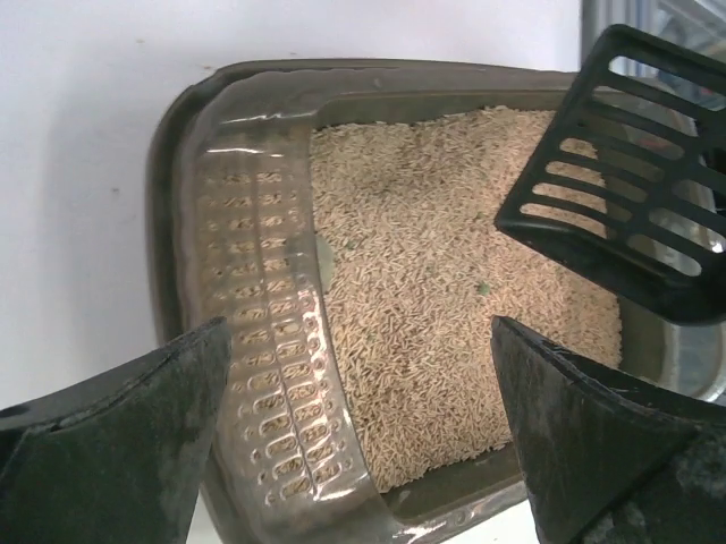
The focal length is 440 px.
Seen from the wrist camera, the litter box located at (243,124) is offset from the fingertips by 5.0 cm to the left.
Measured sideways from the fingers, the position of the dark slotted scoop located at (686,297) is 14.8 cm to the right.
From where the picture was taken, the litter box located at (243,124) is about 18.9 cm away.
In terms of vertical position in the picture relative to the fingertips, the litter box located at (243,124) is further up.
